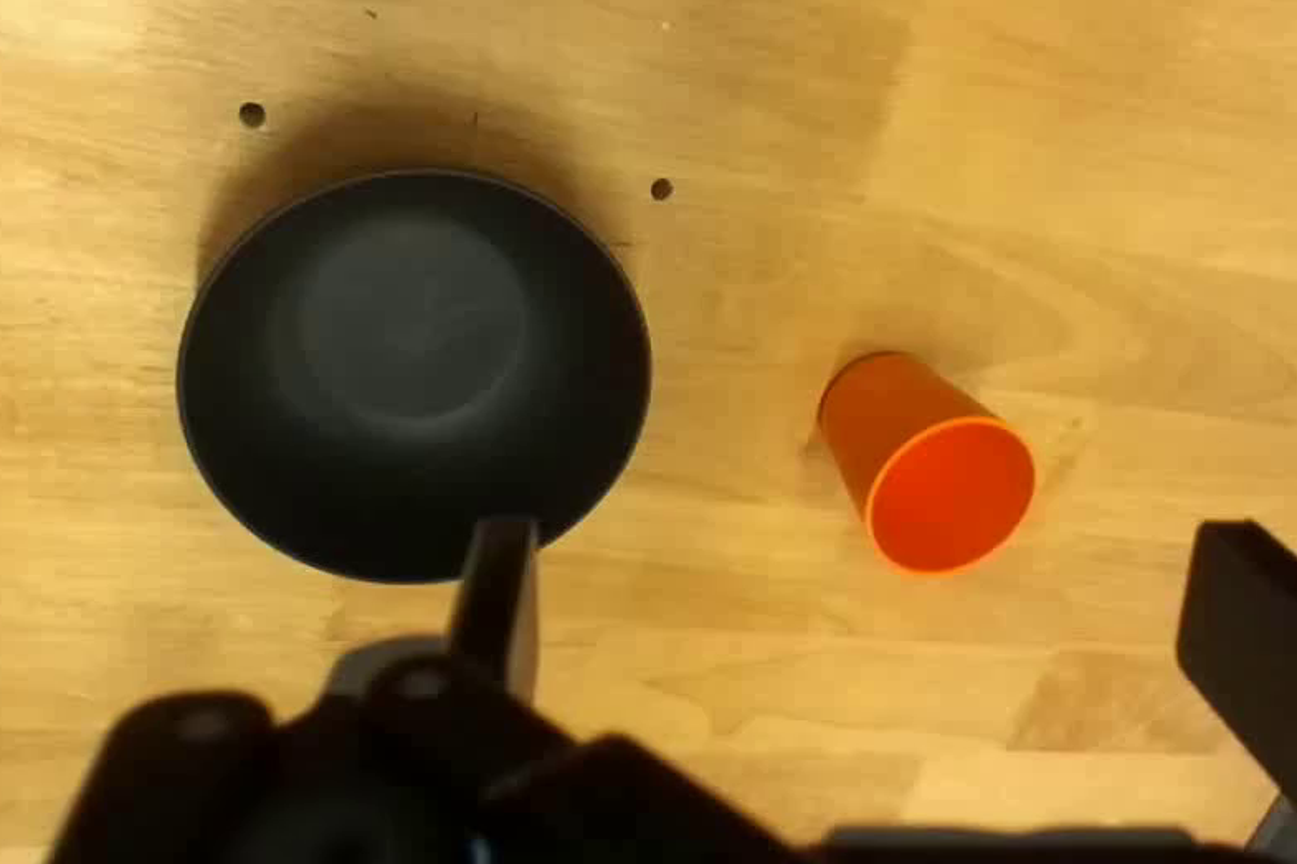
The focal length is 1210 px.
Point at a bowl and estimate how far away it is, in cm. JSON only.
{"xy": [413, 347], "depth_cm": 50.8}
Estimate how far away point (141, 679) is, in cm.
56.1
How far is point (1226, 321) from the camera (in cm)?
59.4
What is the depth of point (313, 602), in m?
0.560
